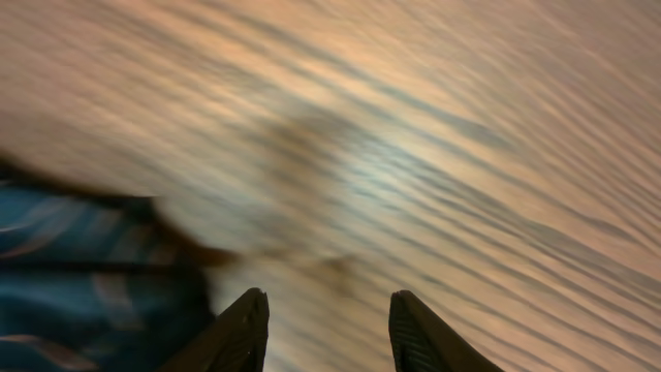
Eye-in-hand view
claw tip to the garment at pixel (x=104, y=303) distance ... 91 mm
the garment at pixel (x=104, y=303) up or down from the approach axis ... down
